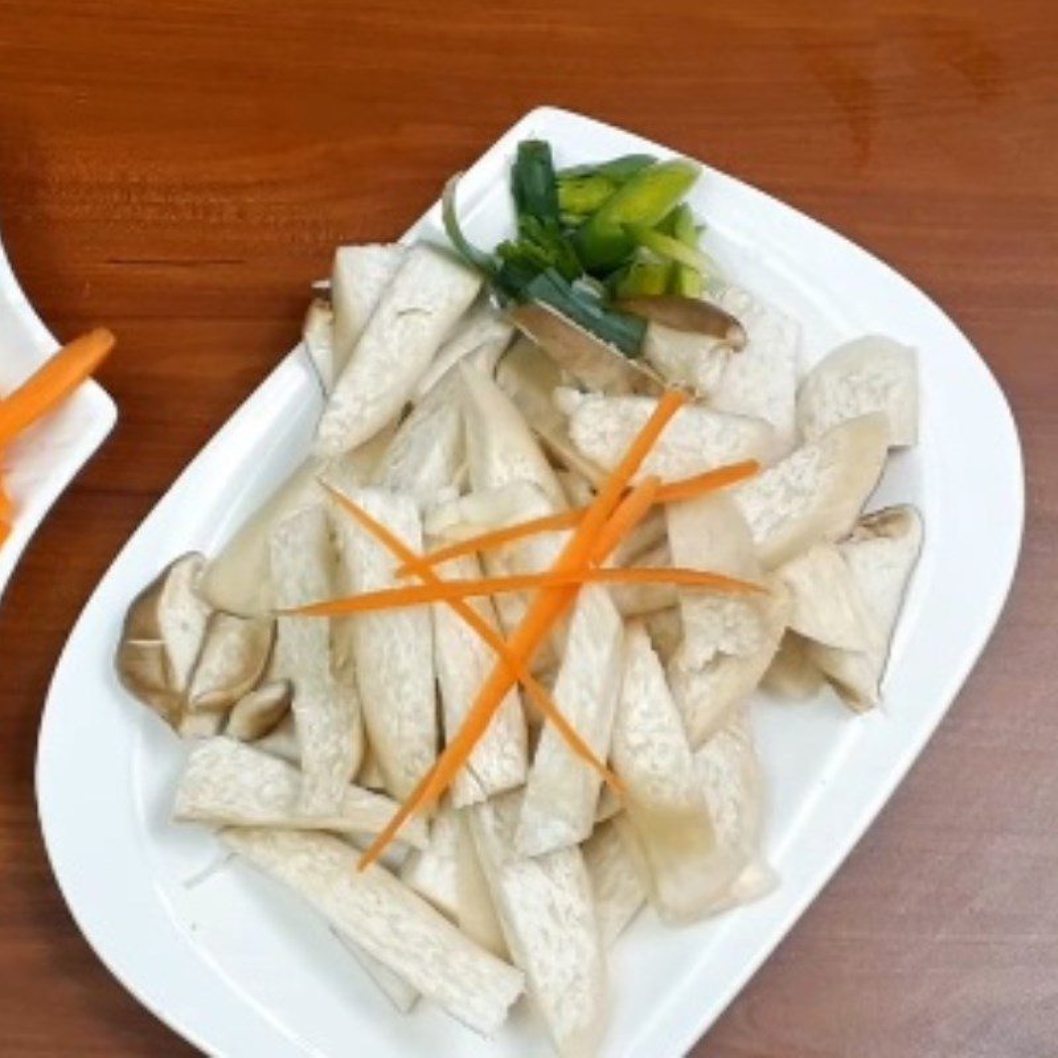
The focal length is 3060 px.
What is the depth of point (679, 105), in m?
0.770
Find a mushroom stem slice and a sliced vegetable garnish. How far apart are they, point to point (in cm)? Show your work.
Mushroom stem slice: pixel (388, 922), depth ~ 65.1 cm
Sliced vegetable garnish: pixel (538, 616), depth ~ 64.5 cm
Offset across the image ~ 7.3 cm
Depth offset = 65.1 - 64.5 = 0.6 cm
Distance = sqrt(offset across the image**2 + depth offset**2) = sqrt(7.3**2 + 0.6**2) = 7.3 cm
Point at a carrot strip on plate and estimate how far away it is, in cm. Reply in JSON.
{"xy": [524, 582], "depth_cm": 64.3}
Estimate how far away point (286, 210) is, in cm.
76.7
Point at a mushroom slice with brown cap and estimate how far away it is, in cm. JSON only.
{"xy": [880, 597], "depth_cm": 66.6}
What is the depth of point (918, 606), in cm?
67.2
